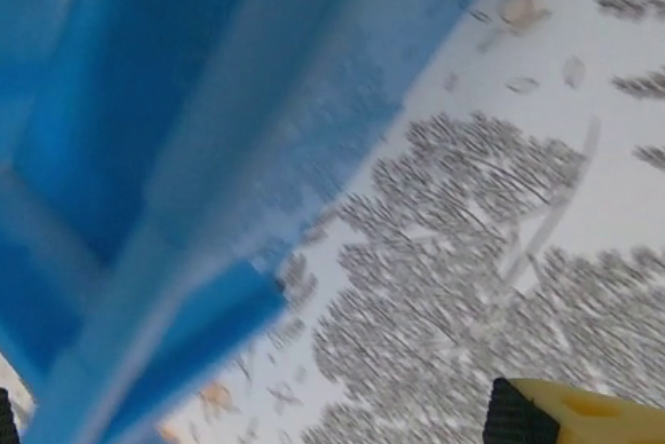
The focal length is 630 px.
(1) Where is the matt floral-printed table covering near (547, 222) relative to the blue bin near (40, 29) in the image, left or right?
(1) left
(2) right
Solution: (2) right
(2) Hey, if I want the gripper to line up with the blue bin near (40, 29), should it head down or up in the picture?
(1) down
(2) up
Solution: (2) up
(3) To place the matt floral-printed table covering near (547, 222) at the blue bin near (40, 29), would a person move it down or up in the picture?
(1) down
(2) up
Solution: (2) up
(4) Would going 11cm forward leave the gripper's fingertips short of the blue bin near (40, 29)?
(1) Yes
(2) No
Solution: (1) Yes
